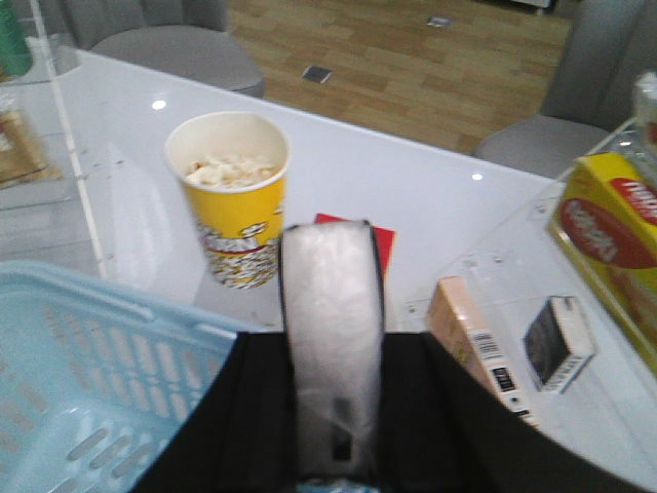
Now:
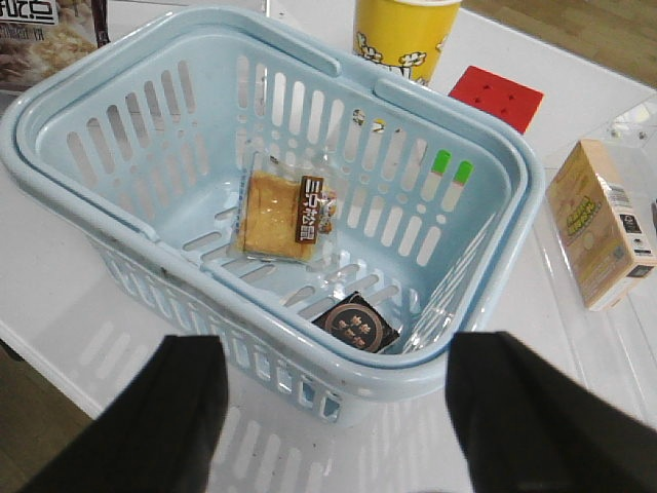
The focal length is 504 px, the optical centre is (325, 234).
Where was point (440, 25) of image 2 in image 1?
[271, 197]
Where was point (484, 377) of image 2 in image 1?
on the gripper
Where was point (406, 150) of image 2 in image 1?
hidden
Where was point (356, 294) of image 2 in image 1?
out of view
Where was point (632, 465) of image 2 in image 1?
on the gripper
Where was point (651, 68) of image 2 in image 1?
[521, 84]
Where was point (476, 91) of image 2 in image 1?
hidden
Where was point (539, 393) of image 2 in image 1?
on the gripper
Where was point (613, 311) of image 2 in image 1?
hidden
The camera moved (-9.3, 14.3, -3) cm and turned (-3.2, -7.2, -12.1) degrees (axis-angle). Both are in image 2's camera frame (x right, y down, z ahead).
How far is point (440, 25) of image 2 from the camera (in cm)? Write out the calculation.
Match in image 1: (271, 197)
Lens distortion: small
With the camera's turn undone = (271, 197) rotated by (3.2, 7.2, 12.1) degrees = (346, 165)
Parallax in y = 165 - 25 = 140 px
Pixels from centre = 165 - 234 = -69 px
Depth = (focal length * move down - pixels from centre * move ahead) / parallax = (504 * 14.3 - (-69) * (-3)) / 140 = (7207.2 - 207) / 140 = 7000.2 / 140 = 50.0 cm
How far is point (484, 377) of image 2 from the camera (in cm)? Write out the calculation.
Match in image 1: it moves with the camera, so can't triangulate
Estimated depth ~ 9.3 cm
